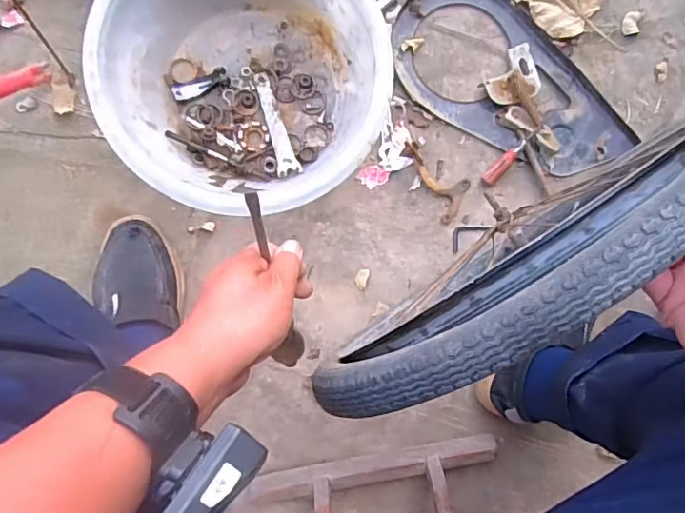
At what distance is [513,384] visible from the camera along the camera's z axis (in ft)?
2.220

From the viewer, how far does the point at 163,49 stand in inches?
28.70

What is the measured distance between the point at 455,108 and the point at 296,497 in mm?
561

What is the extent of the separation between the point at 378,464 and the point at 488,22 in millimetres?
634

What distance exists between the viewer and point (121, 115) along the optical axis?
659mm

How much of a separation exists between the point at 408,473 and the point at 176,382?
0.486m

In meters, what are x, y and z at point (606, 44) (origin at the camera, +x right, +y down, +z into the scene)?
(0.390, -0.315, 0.758)

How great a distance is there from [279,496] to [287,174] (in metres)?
0.409

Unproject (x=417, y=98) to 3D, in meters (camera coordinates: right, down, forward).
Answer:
(0.107, -0.220, 0.751)

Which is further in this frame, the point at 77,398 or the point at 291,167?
the point at 291,167

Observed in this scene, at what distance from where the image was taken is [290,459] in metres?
0.731

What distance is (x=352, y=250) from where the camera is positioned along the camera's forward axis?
747mm

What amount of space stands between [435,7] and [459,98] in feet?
0.429

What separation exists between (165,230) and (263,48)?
10.72 inches

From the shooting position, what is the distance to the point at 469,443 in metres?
0.715

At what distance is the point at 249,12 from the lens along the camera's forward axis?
2.432 feet

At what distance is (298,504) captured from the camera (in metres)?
0.711

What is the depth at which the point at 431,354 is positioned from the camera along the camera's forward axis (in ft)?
1.081

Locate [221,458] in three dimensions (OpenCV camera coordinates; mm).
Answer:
(-68, 116, 326)

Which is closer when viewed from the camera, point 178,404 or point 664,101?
point 178,404

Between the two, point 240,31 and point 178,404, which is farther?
point 240,31
